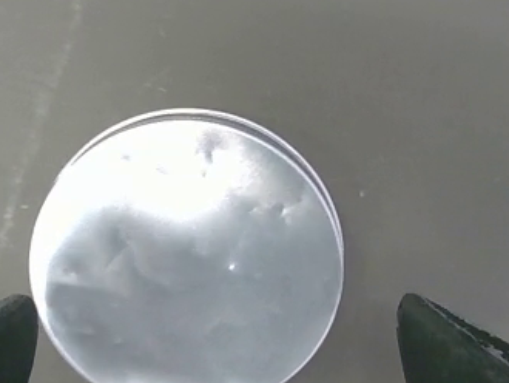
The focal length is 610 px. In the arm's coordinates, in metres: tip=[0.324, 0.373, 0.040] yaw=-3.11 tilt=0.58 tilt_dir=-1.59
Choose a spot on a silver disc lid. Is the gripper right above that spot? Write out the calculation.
Silver disc lid: pixel (188, 246)
Going straight down, the gripper lands at: (214, 282)
Offset right in the image ≈ -0.008 m
Offset up in the image ≈ 0.012 m
Image right, in the arm's axes = (cos(yaw), sin(yaw)) = (cos(-3.11), sin(-3.11)) = (-1.000, -0.032)
Image up, in the arm's axes = (-sin(yaw), cos(yaw)) = (0.032, -1.000)
Move = offset right × image right + offset up × image up = -0.008 × (-1.000, -0.032) + 0.012 × (0.032, -1.000) = (0.008, -0.012) m
Goal = tip + move = (0.324, 0.373) + (0.008, -0.012) = (0.332, 0.361) m
Distance to move = √(0.008² + (-0.012)²) = 0.014 m
Lined up (within 0.02 m)? 0.014 < 0.02, so yes
